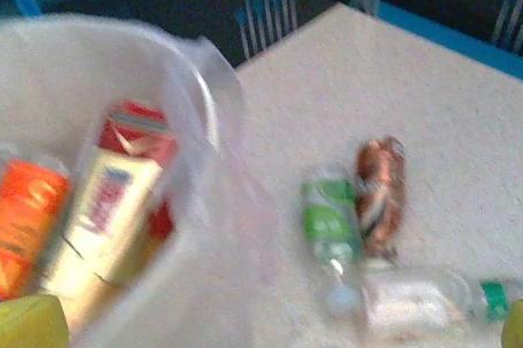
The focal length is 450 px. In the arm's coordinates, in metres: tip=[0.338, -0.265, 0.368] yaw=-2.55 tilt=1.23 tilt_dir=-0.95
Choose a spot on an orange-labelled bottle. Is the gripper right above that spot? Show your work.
Orange-labelled bottle: pixel (9, 227)
Spot straight below the gripper: below the picture
Error right in the picture ≈ -0.164 m
Error up in the picture ≈ 0.102 m
Picture right, in the arm's axes = (cos(yaw), sin(yaw)) = (cos(-2.55), sin(-2.55)) = (-0.830, -0.558)
Picture up, in the arm's axes = (-sin(yaw), cos(yaw)) = (0.558, -0.830)
Move = error right × picture right + error up × picture up = -0.164 × (-0.830, -0.558) + 0.102 × (0.558, -0.830) = (0.193, 0.007) m
Target = tip + move = (0.338, -0.265) + (0.193, 0.007) = (0.531, -0.258) m
Length of the move = √(0.193² + 0.007²) = 0.193 m
Lined up (within 0.02 m)? 0.193 ≥ 0.02, so no
